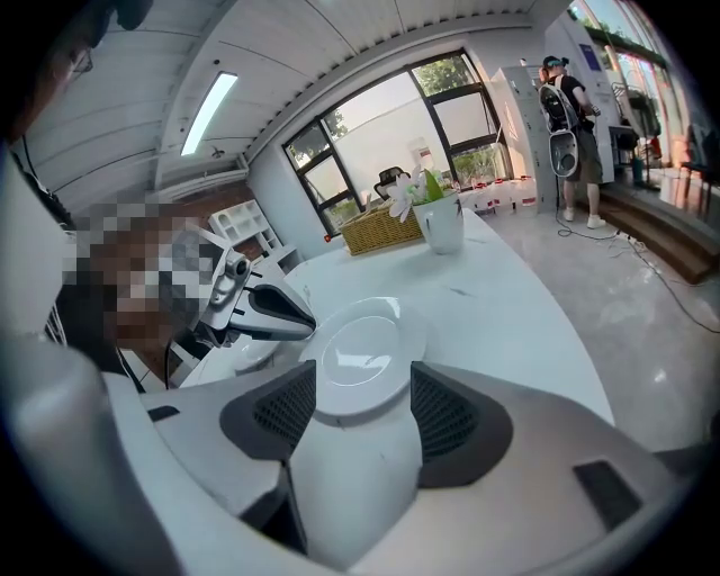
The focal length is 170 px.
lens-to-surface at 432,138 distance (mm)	2044
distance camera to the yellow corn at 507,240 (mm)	not visible
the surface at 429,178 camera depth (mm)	235
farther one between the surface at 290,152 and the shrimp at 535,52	shrimp not found
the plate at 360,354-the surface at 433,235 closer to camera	plate at 360,354
